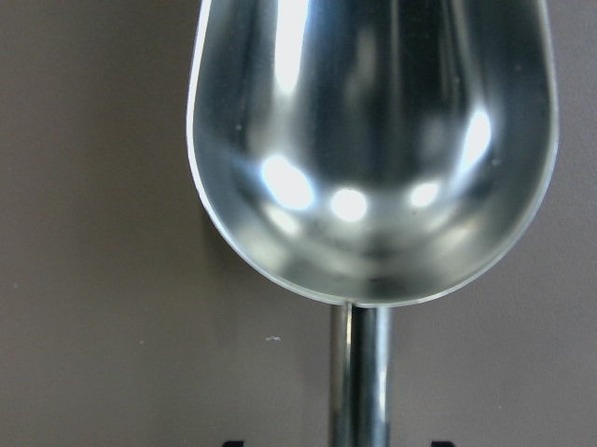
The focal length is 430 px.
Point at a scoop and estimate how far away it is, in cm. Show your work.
Position in the image: (371, 137)
Opposite edges: (215, 223), (528, 223)
Size in the image = 528 - 215 = 313 px
Actual size: about 9.5 cm
Distance from the camera = focal length * actual size / size in the image = 430 * 9.5 / 313 = 13.1 cm
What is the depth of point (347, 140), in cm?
13.4
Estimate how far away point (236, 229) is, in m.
0.126
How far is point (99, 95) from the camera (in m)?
0.155
